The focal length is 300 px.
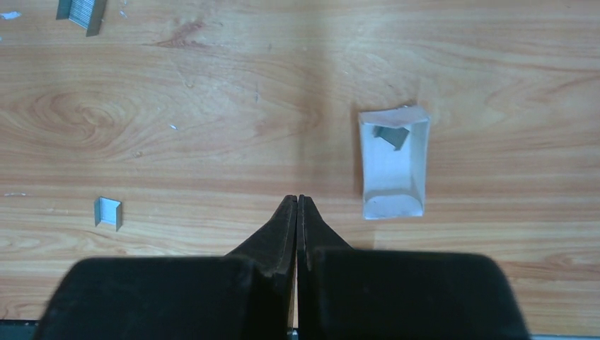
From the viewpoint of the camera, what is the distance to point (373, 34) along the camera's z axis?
129mm

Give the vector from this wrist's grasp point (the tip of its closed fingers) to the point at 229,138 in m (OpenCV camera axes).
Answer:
(-0.028, -0.033, 0.005)

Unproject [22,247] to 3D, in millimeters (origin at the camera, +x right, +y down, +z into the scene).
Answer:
(-180, 52, 197)

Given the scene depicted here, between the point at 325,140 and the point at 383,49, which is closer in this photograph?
the point at 383,49

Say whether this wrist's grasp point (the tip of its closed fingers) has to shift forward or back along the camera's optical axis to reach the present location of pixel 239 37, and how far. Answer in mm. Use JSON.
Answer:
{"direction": "back", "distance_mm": 18}

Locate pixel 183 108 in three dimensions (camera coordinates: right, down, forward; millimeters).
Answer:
(-55, -29, 147)

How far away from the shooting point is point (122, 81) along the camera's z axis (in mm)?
142

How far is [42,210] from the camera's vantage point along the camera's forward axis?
181mm

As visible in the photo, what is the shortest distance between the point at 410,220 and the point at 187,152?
0.429 feet

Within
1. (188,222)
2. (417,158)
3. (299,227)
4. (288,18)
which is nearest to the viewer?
(299,227)

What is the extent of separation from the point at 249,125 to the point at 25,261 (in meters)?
0.189

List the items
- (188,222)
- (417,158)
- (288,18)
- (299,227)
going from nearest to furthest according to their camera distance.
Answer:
1. (299,227)
2. (288,18)
3. (417,158)
4. (188,222)

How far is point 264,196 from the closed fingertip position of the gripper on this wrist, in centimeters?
2.5

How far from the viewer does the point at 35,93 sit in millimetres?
146

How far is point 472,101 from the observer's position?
0.141 meters

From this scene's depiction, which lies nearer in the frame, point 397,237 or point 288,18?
point 288,18

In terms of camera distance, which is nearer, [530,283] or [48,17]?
[48,17]

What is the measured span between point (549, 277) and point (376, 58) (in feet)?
0.606

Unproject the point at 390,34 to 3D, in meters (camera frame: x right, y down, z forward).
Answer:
(0.040, -0.057, 0.128)

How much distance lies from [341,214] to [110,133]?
0.131 metres

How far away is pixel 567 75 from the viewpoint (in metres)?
0.134

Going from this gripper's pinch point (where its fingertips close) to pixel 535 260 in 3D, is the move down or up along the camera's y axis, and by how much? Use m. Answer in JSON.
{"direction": "down", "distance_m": 0.039}

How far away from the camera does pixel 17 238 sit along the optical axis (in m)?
0.193

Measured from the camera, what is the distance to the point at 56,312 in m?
0.031

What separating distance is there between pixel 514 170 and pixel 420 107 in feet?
0.212

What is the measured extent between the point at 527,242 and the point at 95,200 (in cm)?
25.8

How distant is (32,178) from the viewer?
17.1cm
